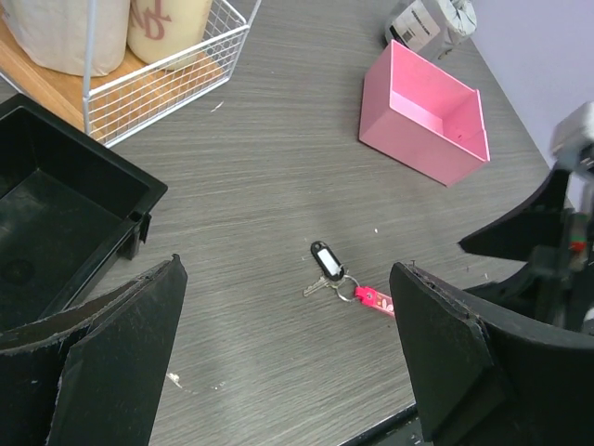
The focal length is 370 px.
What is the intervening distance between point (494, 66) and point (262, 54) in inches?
23.95

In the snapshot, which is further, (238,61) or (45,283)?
(238,61)

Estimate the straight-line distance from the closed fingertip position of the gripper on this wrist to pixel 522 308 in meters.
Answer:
0.172

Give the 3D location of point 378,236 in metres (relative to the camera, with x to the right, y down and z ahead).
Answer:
(0.098, 0.014, 0.444)

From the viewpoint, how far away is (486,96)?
74.1 centimetres

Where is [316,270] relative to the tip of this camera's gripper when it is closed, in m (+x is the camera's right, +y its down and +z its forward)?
(0.022, 0.030, 0.235)

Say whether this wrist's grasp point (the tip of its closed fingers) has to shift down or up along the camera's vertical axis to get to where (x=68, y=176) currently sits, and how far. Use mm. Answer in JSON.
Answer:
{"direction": "up", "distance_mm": 58}

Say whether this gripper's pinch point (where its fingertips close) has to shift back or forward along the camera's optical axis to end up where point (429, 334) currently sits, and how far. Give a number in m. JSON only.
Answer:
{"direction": "back", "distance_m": 0.039}

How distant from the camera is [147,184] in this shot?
26.1 cm

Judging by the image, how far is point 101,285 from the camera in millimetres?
291

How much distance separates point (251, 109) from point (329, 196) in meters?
0.143

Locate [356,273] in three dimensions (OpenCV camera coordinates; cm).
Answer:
(6.6, 5.4, 40.6)

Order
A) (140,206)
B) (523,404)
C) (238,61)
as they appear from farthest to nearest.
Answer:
(238,61)
(140,206)
(523,404)

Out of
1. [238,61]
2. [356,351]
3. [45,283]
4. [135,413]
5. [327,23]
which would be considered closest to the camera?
[135,413]

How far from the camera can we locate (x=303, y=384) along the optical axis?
1.077 ft

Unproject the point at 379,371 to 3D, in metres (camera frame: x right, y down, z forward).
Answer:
(0.082, 0.147, 0.367)

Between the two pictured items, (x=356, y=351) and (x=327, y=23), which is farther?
(x=327, y=23)

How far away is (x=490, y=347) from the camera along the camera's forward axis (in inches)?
3.03

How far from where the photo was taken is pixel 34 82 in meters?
0.325

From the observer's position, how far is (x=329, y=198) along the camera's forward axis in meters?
0.435

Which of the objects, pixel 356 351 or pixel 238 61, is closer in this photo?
pixel 356 351

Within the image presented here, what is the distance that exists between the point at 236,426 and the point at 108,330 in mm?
245

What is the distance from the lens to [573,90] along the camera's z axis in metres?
0.701

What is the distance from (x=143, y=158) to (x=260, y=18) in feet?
1.004

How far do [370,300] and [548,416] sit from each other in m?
0.334

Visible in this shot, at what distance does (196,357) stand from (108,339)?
9.12 inches

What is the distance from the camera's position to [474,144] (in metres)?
0.523
